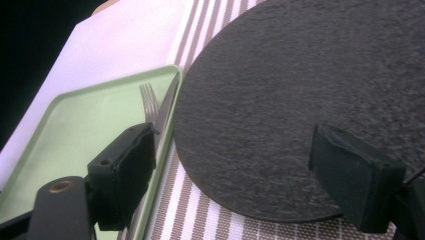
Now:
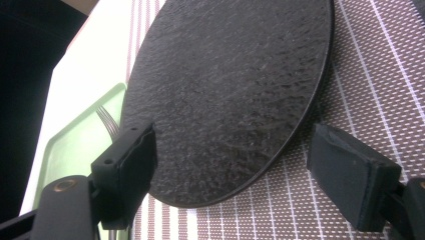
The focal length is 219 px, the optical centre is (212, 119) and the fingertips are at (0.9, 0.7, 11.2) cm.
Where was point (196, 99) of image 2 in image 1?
[270, 112]
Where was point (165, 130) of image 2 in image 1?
[225, 131]
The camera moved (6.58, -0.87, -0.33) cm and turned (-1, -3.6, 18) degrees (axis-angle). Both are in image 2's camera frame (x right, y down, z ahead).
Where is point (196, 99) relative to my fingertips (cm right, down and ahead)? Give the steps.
Match in image 1: (270, 112)
Lens distortion: small
Without the rotation = (270, 112) rotated by (1, 3.6, -18) degrees = (279, 88)
Shift in x = 279 − 196 = 83 px
Pixels from centre = 279 − 212 = 67 px
Depth = (focal length × move right − pixels from centre × move ahead) ÷ shift = (219 × 6.58 − 67 × (-0.33)) ÷ 83 = (1441.02 − (-22.11)) ÷ 83 = 1463.13 ÷ 83 = 17.6 cm
Right of the camera = (x − centre x) × depth ÷ focal length = (196 − 212) × 17.6 ÷ 219 = -1.3 cm
Down from the camera = (y − centre y) × depth ÷ focal length = (99 − 119) × 17.6 ÷ 219 = -1.6 cm
Offset = (right, down, depth) − fingertips = (-1.3, -1.6, 17.6) − (0.9, 0.7, 11.2) = (-2.2, -2.3, 6.4) cm
Would the fingertips close on that exact spot? no
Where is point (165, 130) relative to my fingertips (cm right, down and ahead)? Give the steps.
Match in image 1: (225, 131)
Lens distortion: small
Without the rotation = (225, 131) rotated by (1, 3.6, -18) degrees = (241, 121)
Shift in x = 241 − 165 = 76 px
Pixels from centre = 241 − 212 = 29 px
Depth = (focal length × move right − pixels from centre × move ahead) ÷ shift = (219 × 6.58 − 29 × (-0.33)) ÷ 76 = (1441.02 − (-9.57)) ÷ 76 = 1450.59 ÷ 76 = 19.1 cm
Right of the camera = (x − centre x) × depth ÷ focal length = (165 − 212) × 19.1 ÷ 219 = -4.1 cm
Down from the camera = (y − centre y) × depth ÷ focal length = (130 − 119) × 19.1 ÷ 219 = 1.0 cm
Offset = (right, down, depth) − fingertips = (-4.1, 1.0, 19.1) − (0.9, 0.7, 11.2) = (-5.0, 0.3, 7.9) cm
Would the fingertips close on that exact spot? no
